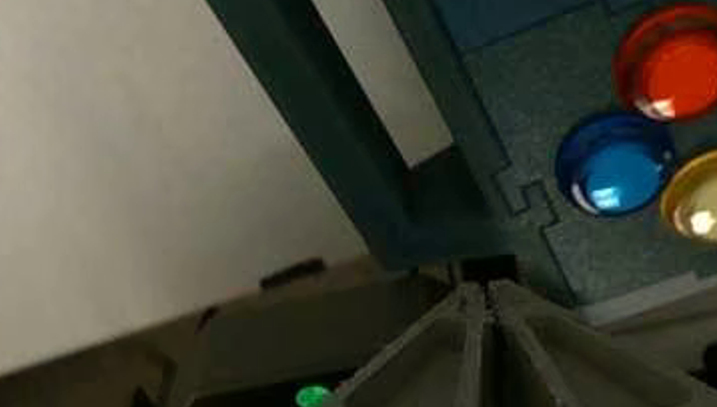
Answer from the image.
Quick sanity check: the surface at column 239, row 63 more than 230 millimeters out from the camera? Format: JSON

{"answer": true}

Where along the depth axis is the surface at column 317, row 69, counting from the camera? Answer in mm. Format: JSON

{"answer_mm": 216}

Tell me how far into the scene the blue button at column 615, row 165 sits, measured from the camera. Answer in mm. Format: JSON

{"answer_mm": 224}

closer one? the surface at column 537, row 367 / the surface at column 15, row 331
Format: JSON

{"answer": "surface at column 537, row 367"}

